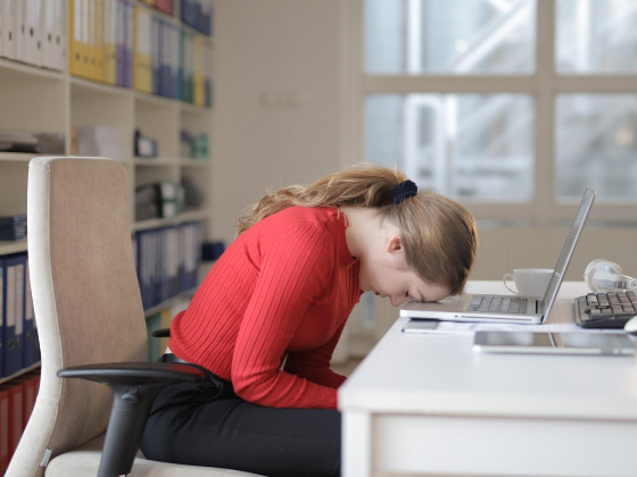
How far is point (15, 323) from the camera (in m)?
2.363
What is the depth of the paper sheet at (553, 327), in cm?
134.9
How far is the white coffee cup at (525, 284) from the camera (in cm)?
174.8
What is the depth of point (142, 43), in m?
3.354
